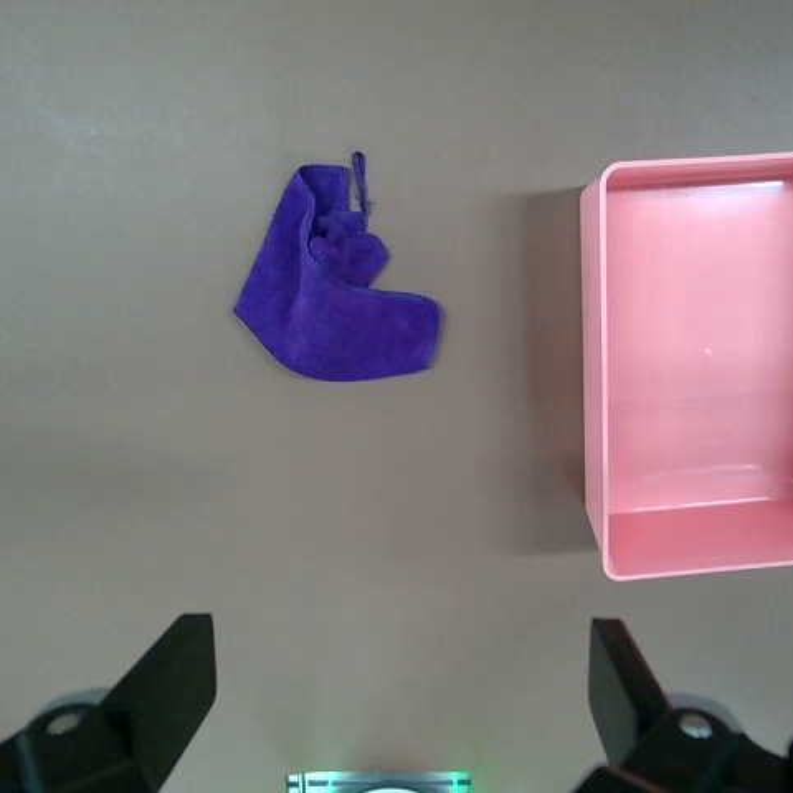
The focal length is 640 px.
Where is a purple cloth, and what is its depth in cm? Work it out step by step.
Pixel: (309, 304)
Endpoints: (280, 198), (370, 377)
Span in pixels = √((370 - 280)² + (377 - 198)²) = 200 px
Actual span ≈ 16.5 cm
Depth = focal length · actual span / span in pixels = 640 · 16.5 / 200 = 52.8 cm
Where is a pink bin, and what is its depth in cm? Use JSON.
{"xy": [754, 284], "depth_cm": 55.7}
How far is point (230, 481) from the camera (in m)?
0.59
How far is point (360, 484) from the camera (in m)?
0.59
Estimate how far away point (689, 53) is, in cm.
50.9
